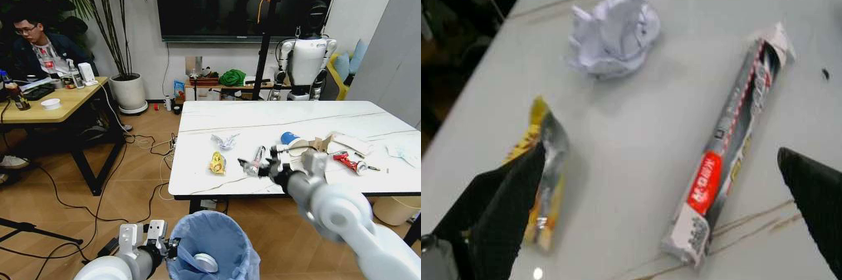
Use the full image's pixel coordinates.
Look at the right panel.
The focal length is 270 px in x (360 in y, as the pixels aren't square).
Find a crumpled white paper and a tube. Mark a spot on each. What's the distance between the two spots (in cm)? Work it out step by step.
Crumpled white paper: pixel (615, 26), depth ≈ 29.0 cm
Tube: pixel (727, 159), depth ≈ 20.8 cm
Difference across the image ≈ 14.0 cm
Depth difference = 29.0 - 20.8 = 8.2 cm
Total distance = √(difference across the image² + depth difference²) = √(14.0² + 8.2²) = 16.2 cm
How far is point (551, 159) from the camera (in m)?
0.23
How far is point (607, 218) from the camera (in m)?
0.23
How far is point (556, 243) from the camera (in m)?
0.23
